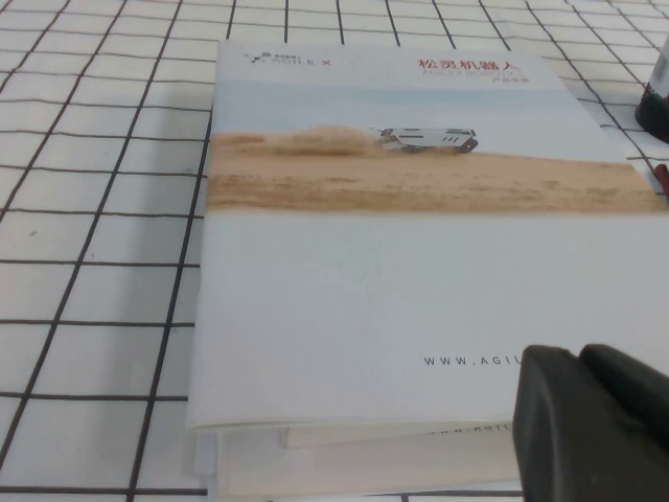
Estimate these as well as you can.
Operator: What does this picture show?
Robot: A stack of mostly white printed booklets with a sandy landscape on the top cover lies on a white surface with black grid lines, with part of a black gripper at the bottom right.
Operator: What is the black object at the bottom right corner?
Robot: part of the gripper
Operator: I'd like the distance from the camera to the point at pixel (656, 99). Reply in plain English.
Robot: Looking through the camera, the point at pixel (656, 99) is about 0.434 meters away.
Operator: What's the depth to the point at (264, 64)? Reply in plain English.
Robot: Judging by eye, the point at (264, 64) is 0.389 meters from the camera.
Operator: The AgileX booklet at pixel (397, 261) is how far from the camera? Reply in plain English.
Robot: The camera is separated from the AgileX booklet at pixel (397, 261) by 0.258 meters.
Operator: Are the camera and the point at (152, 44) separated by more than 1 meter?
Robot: no
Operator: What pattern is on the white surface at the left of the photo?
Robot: a grid of black lines
